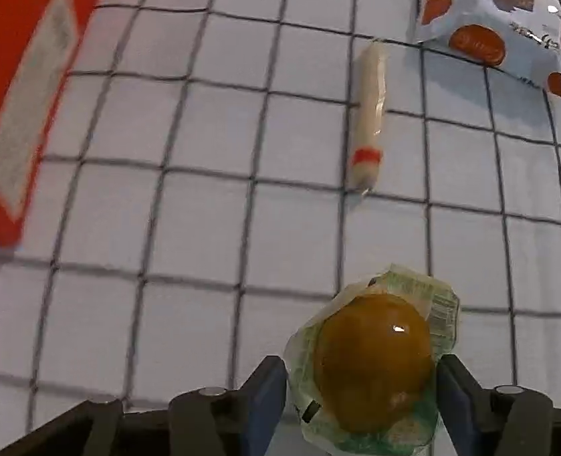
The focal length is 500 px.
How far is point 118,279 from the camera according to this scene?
182 millimetres

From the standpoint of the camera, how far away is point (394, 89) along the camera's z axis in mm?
231

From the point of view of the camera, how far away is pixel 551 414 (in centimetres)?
7.8

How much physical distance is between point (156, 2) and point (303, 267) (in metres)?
0.159

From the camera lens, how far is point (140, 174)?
0.200 meters

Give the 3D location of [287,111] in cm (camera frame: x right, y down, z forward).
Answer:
(0.2, -5.2, 21.9)

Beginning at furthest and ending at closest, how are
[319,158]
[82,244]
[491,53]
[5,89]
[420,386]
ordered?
[491,53], [319,158], [82,244], [5,89], [420,386]

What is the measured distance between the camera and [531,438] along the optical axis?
7.1 centimetres

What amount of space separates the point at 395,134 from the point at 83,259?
144mm

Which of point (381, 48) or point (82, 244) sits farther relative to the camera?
point (381, 48)

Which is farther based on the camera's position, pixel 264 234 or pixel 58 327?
pixel 264 234

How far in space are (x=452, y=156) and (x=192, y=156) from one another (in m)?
0.117

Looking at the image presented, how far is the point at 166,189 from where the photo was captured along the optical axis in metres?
0.198

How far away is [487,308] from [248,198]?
108mm

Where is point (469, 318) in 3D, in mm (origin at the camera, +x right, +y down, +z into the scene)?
(76, 37, 190)

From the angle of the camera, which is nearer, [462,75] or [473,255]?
[473,255]

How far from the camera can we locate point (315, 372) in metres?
0.135

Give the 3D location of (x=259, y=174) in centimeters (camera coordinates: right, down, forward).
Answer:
(-0.9, -2.2, 20.6)

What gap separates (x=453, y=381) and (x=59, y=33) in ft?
0.664

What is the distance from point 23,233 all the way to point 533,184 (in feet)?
0.758

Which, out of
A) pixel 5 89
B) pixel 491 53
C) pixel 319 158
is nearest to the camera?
pixel 5 89

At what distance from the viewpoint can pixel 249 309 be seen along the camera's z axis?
18.3 centimetres

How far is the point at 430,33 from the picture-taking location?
0.236m
